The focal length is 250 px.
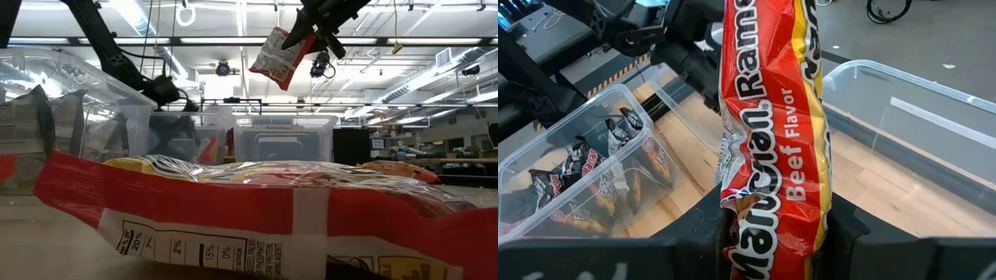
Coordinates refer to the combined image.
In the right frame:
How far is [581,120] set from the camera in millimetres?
460

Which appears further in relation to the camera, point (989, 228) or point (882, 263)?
point (989, 228)

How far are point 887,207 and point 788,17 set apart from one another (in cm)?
35.9

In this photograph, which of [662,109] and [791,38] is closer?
[791,38]

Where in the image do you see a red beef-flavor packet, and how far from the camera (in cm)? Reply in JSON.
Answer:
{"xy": [772, 133], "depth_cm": 6.9}

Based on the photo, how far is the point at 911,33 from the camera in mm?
1749

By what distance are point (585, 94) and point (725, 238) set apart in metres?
3.011

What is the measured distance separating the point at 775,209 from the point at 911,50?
201.4cm

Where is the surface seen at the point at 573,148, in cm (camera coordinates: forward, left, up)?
(45.1, 30.7, -1.3)

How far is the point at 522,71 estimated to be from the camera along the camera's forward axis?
0.409 meters

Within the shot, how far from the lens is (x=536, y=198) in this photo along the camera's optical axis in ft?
1.409

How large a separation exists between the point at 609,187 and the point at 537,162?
0.596 ft

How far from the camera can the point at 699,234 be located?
0.059 m

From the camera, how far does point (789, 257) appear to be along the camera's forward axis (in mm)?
66

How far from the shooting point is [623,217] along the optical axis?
1.408 feet

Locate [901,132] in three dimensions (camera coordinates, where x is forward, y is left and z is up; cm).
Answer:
(34.2, -21.4, 1.1)

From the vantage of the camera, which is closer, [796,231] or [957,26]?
[796,231]

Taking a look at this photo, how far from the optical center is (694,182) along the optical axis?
0.475 metres
